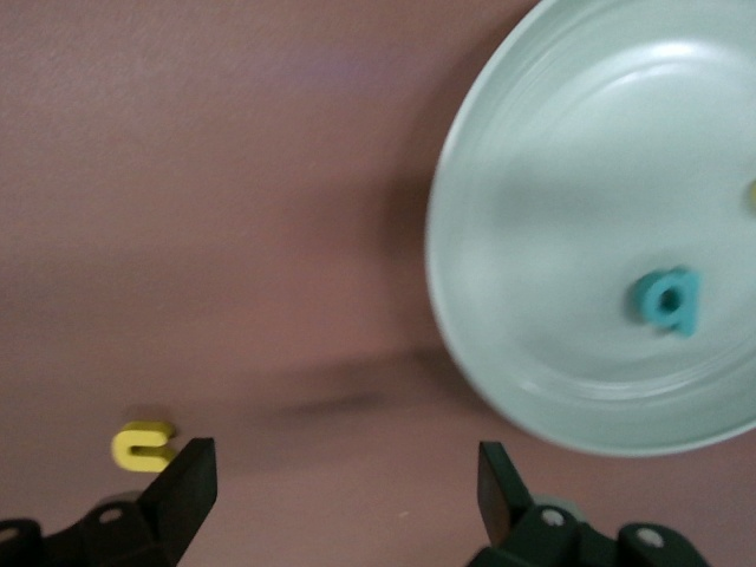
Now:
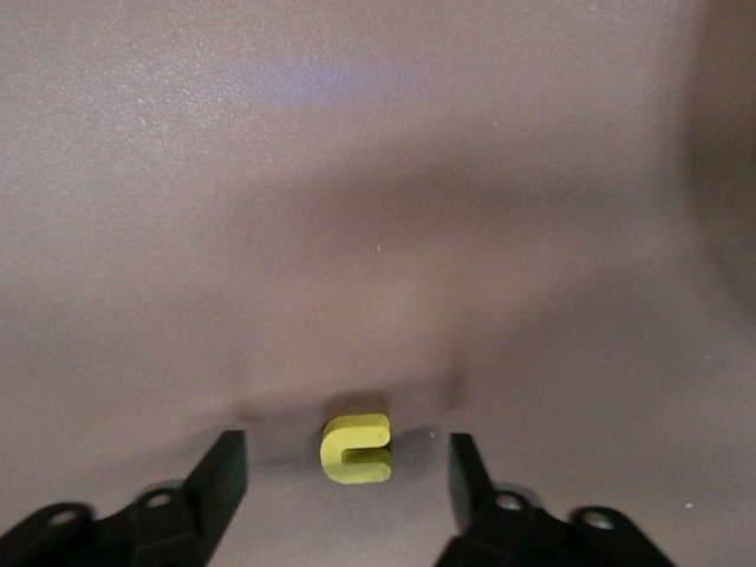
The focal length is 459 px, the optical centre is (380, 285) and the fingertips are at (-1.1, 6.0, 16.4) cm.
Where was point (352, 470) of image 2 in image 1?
[136, 461]
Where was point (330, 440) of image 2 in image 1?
[121, 437]
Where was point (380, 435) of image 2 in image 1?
[159, 438]
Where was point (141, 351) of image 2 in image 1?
out of view
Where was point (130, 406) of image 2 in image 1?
out of view
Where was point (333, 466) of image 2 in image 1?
[121, 456]
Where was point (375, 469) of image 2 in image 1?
[154, 462]
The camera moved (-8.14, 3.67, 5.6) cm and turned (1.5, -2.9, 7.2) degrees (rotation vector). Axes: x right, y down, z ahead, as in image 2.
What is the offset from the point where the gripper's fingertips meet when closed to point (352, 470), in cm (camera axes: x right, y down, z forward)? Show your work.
Same point in image 1: (136, 461)
Lens distortion: small
Corrected for the turn = (136, 461) rotated by (-1.5, 2.9, -7.2) degrees = (187, 498)
Shift in x = 187 − 352 = -165 px
Pixels from centre = 187 − 380 = -193 px
Depth = (focal length × move right − pixels from centre × move ahead) / shift = (459 × (-8.14) − (-193) × 5.6) / (-165) = (-3736.26 − (-1080.8)) / (-165) = -2655.46 / (-165) = 16.1 cm
Right of the camera = (x − centre x) × depth / focal length = (352 − 380) × 16.1 / 459 = -1.0 cm
Down from the camera = (y − centre y) × depth / focal length = (470 − 285) × 16.1 / 459 = 6.5 cm
From the fingertips = (right, down, depth) − fingertips = (-1.0, 6.5, 16.1) − (-1.1, 6.0, 16.4) = (0.1, 0.5, -0.3) cm
Would closing now pinch that exact spot? yes
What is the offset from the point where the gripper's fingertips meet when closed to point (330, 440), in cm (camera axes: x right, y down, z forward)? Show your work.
Same point in image 1: (121, 437)
Lens distortion: small
Corrected for the turn = (121, 437) rotated by (-1.5, 2.9, -7.2) degrees = (170, 476)
Shift in x = 170 − 330 = -160 px
Pixels from centre = 170 − 380 = -210 px
Depth = (focal length × move right − pixels from centre × move ahead) / shift = (459 × (-8.14) − (-210) × 5.6) / (-160) = (-3736.26 − (-1176)) / (-160) = -2560.26 / (-160) = 16.0 cm
Right of the camera = (x − centre x) × depth / focal length = (330 − 380) × 16.0 / 459 = -1.7 cm
Down from the camera = (y − centre y) × depth / focal length = (440 − 285) × 16.0 / 459 = 5.4 cm
From the fingertips = (right, down, depth) − fingertips = (-1.7, 5.4, 16.0) − (-1.1, 6.0, 16.4) = (-0.6, -0.6, -0.4) cm
Would closing now pinch that exact spot? yes
